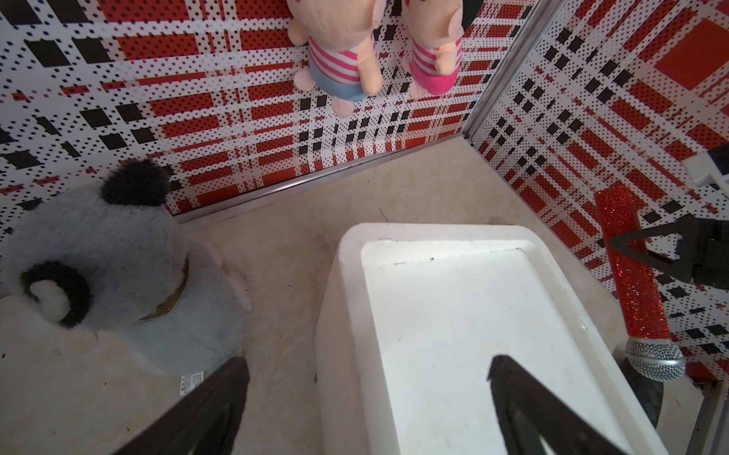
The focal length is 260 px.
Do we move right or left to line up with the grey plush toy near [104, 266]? left
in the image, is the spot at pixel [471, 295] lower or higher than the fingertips higher
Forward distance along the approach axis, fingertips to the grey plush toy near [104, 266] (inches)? about 3.6in
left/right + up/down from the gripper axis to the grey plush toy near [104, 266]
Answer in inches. left 7.6in and down 0.9in
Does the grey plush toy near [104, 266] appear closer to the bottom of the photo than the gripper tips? no
